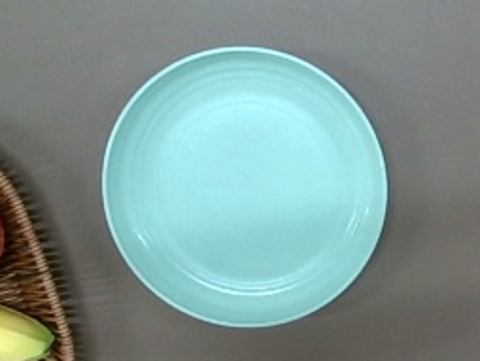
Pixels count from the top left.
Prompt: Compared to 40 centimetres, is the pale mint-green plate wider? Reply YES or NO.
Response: NO.

